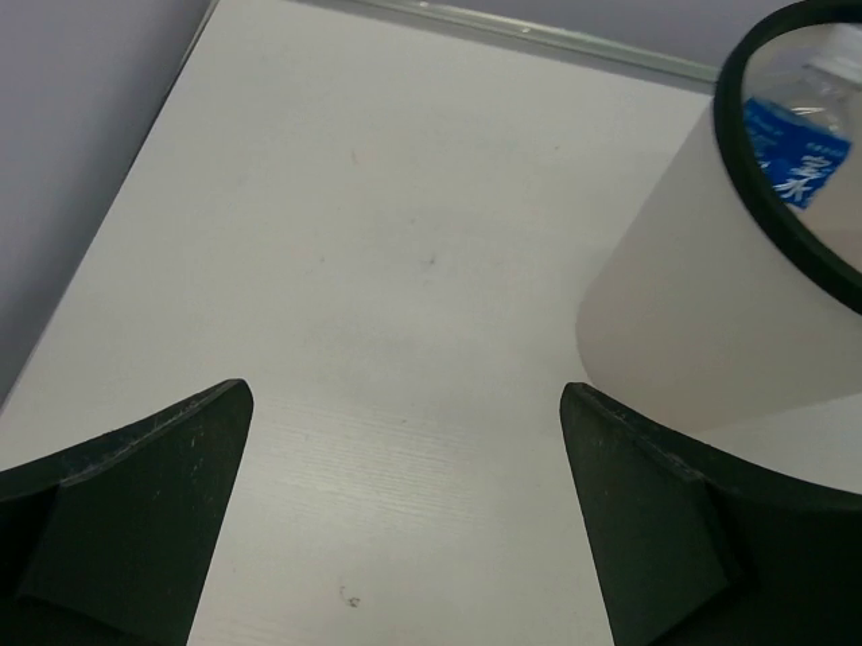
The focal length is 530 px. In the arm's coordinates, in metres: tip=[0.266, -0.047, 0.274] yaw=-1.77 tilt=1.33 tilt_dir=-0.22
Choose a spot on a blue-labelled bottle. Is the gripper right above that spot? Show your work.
Blue-labelled bottle: at (798, 151)
Where the gripper would land: (381, 506)
Error right in the picture ≈ 0.212 m
Error up in the picture ≈ 0.162 m
Picture right, in the arm's axes = (cos(yaw), sin(yaw)) = (cos(-1.77), sin(-1.77)) = (-0.198, -0.980)
Picture up, in the arm's axes = (-sin(yaw), cos(yaw)) = (0.980, -0.198)
Move = error right · picture right + error up · picture up = 0.212 · (-0.198, -0.980) + 0.162 · (0.980, -0.198) = (0.117, -0.240) m
Goal = tip + move = (0.266, -0.047) + (0.117, -0.240) = (0.383, -0.287) m
Distance to move = √(0.117² + (-0.240)²) = 0.267 m
Lined up (within 0.02 m)? 0.267 ≥ 0.02, so no
